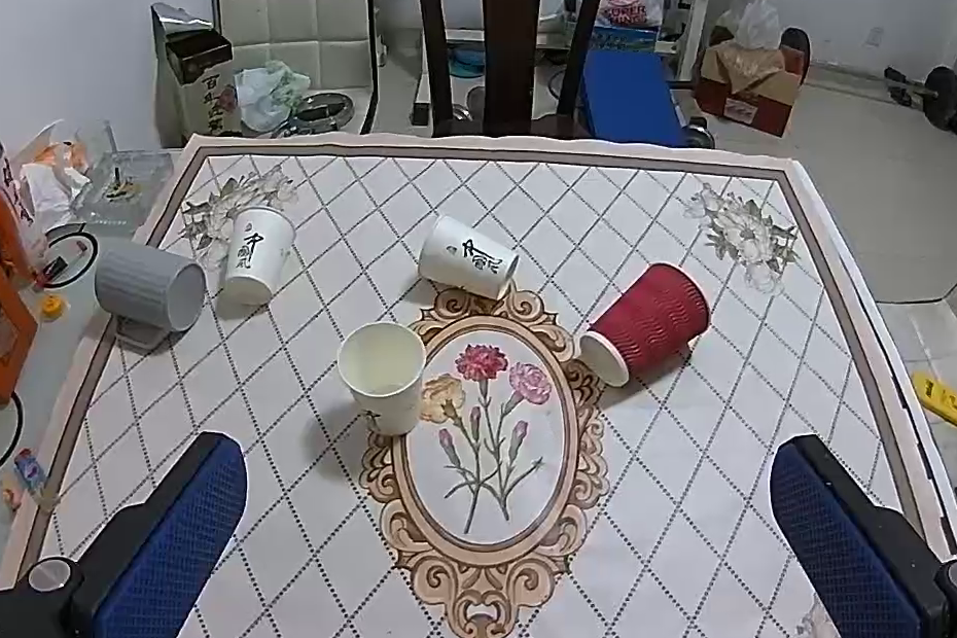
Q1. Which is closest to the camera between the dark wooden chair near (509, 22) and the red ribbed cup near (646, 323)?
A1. The red ribbed cup is closer.

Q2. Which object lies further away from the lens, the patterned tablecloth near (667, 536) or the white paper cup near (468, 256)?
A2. It's the white paper cup.

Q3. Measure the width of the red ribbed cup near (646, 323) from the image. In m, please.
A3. About 0.083 m, judging by the image.

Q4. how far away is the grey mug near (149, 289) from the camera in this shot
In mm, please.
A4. The camera is 570 mm from the grey mug near (149, 289).

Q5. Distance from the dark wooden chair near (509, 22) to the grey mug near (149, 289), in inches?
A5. 41.3 in

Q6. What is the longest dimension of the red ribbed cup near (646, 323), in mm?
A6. About 130 mm.

